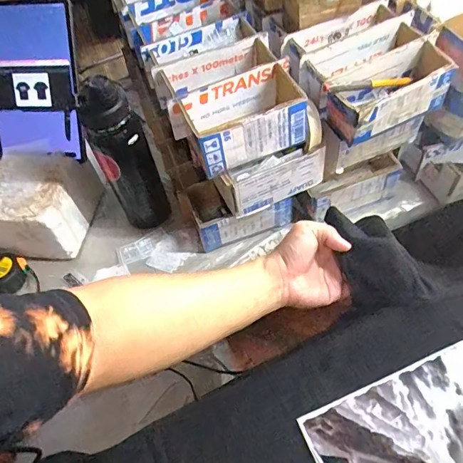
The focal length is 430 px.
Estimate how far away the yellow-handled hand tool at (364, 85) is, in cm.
58.7
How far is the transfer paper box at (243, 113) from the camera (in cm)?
59.1
